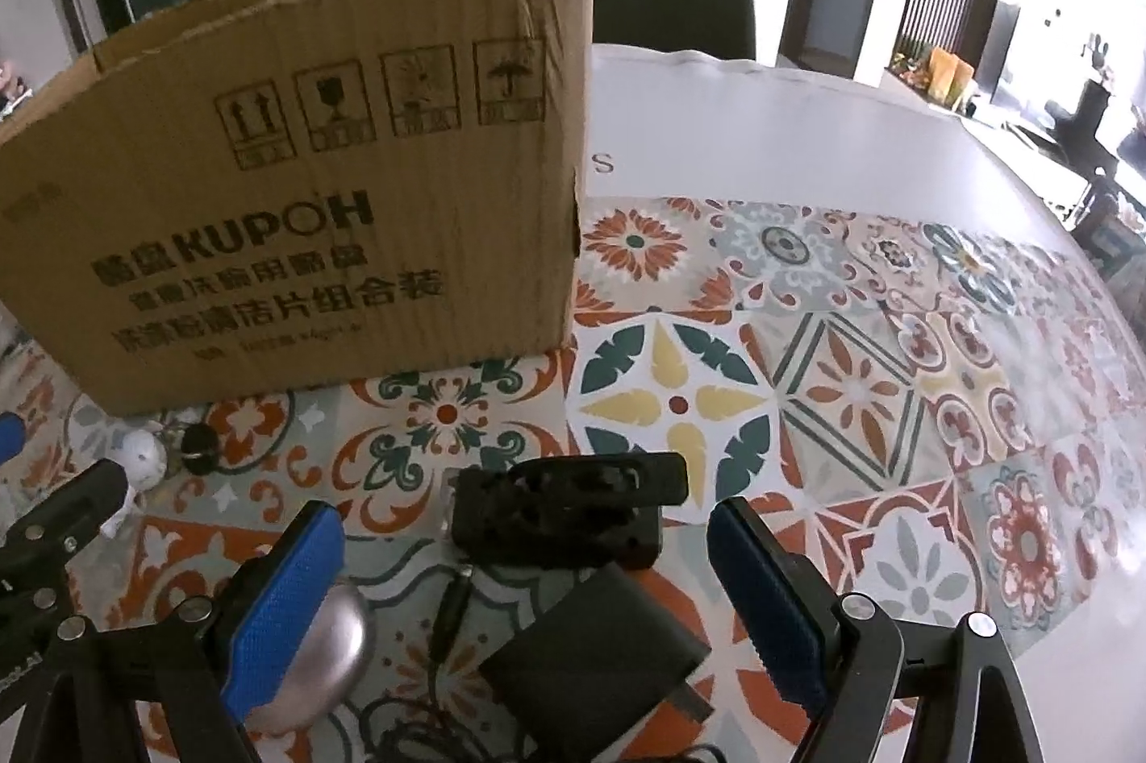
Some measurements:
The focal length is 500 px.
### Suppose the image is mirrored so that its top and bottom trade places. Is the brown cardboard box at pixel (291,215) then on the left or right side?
Left

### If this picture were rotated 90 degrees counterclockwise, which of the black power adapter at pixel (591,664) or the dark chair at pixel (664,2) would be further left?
The dark chair

